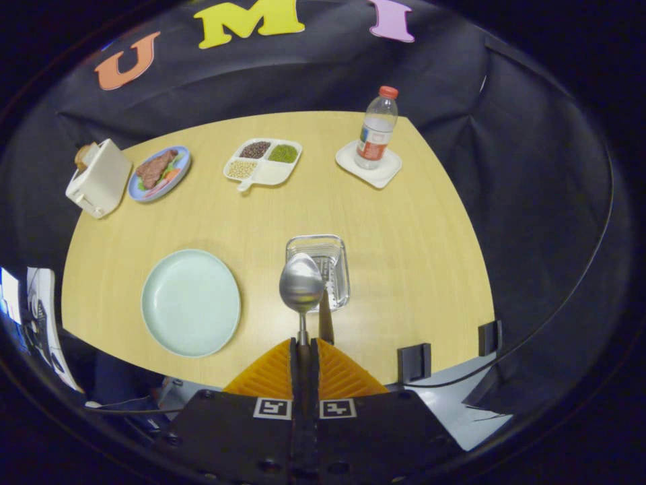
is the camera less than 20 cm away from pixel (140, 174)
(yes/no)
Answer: no
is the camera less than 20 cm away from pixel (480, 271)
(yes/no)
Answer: no
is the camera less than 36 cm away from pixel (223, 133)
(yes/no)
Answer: no
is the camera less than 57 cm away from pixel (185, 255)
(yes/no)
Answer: yes
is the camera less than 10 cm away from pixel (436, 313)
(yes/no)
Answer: no
